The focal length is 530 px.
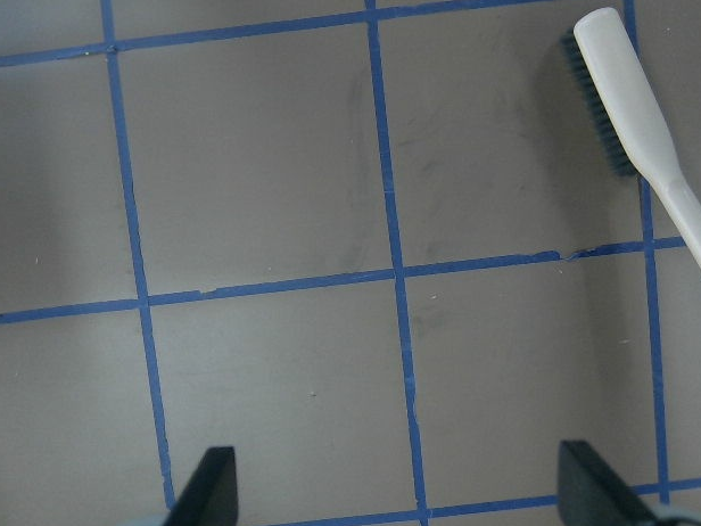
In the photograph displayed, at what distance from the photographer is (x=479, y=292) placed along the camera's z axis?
0.500 meters

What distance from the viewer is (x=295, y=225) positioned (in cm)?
49.8

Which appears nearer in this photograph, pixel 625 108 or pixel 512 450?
pixel 625 108

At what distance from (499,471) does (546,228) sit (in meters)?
0.242

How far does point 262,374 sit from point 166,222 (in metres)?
0.170

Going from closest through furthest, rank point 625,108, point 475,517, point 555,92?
1. point 625,108
2. point 555,92
3. point 475,517

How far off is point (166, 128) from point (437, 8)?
273mm

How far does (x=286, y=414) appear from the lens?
1.685 ft

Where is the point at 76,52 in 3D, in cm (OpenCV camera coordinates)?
(-25.4, -19.5, 49.0)

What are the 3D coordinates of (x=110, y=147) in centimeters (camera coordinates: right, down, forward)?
(-22.4, -10.8, 49.5)

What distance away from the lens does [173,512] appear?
0.113m

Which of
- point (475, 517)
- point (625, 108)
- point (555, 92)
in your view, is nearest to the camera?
point (625, 108)

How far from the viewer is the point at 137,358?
20.13 inches

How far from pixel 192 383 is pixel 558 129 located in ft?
1.385

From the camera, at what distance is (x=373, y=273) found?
0.500m

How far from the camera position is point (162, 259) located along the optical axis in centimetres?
50.2

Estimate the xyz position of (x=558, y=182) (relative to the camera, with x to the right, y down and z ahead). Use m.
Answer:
(0.195, -0.075, 0.489)

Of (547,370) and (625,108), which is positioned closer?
(625,108)

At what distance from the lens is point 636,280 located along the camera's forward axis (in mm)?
495

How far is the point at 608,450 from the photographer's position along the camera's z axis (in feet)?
1.670

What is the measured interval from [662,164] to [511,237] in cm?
13.8

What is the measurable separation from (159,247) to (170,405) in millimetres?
154
